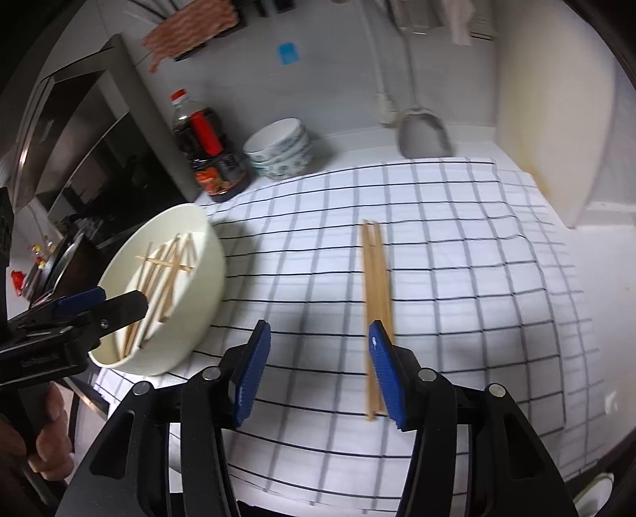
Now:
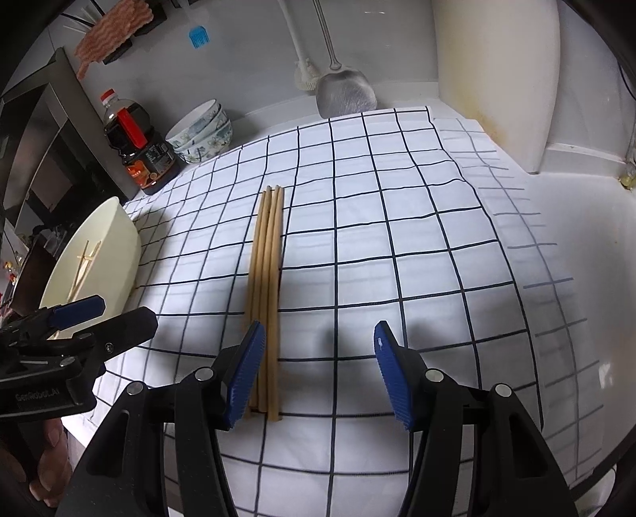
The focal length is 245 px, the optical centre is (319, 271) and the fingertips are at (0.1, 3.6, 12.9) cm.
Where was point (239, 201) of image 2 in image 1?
[334, 229]
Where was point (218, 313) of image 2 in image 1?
[336, 334]
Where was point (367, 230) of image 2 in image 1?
[456, 273]
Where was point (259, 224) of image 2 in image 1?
[366, 257]
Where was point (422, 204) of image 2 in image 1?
[494, 254]
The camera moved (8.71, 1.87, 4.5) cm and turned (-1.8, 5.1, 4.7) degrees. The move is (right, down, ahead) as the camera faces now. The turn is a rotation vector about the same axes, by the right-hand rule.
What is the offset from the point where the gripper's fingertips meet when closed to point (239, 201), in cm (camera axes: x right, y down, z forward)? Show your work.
Match in image 1: (334, 229)
Lens distortion: too large to triangulate
Depth by eye ≈ 28.5 cm
Right of the camera ≈ -10.0 cm
Down from the camera ≈ -8.7 cm
From the fingertips = (right, down, depth) - fingertips = (-10.0, -8.7, 28.5) - (0.1, 3.6, 12.9) = (-10.1, -12.3, 15.6) cm
Between the fingers? no
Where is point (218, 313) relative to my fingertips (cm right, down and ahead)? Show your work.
Match in image 1: (336, 334)
Lens distortion: too large to triangulate
Depth by eye ≈ 19.9 cm
Right of the camera ≈ -8.8 cm
Down from the camera ≈ 3.6 cm
From the fingertips = (right, down, depth) - fingertips = (-8.8, 3.6, 19.9) - (0.1, 3.6, 12.9) = (-8.9, 0.0, 7.0) cm
Between the fingers? no
